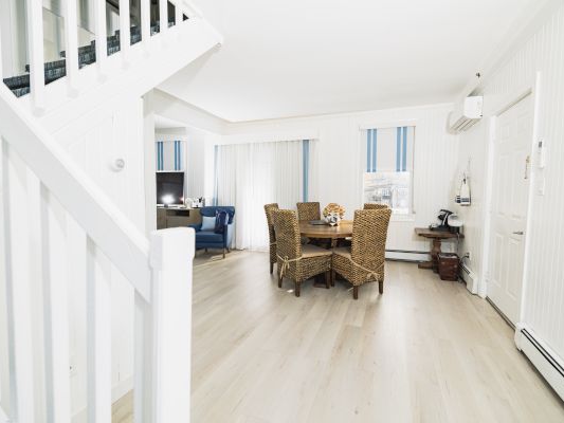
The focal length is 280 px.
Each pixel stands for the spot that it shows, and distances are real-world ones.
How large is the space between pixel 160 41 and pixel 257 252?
13.8 feet

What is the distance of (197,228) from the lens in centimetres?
529

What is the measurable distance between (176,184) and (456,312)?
555 cm

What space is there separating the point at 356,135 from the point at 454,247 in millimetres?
2457

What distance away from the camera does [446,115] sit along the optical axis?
14.1 ft

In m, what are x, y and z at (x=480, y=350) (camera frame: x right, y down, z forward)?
(1.51, 1.06, 2.03)

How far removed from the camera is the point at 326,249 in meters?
3.65

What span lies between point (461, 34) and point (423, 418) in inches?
119

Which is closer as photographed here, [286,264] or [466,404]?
[466,404]

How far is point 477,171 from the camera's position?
3.31 m

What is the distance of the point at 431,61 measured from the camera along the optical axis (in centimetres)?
296

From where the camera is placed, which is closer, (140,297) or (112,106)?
(140,297)

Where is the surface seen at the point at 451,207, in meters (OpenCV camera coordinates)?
(2.71, -0.06, 4.29)

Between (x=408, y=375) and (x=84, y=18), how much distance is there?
383 centimetres

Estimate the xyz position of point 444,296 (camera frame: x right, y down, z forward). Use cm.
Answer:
(187, 98, 308)

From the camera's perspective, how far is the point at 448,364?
187cm

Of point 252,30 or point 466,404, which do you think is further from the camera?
point 252,30

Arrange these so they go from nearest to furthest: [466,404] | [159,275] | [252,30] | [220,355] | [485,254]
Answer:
1. [159,275]
2. [466,404]
3. [220,355]
4. [252,30]
5. [485,254]

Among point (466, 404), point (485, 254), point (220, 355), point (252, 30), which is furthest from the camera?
point (485, 254)

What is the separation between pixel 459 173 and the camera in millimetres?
4050

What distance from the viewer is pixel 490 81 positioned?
9.89 feet

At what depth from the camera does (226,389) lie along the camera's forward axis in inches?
66.9

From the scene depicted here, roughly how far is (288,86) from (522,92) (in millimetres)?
2559
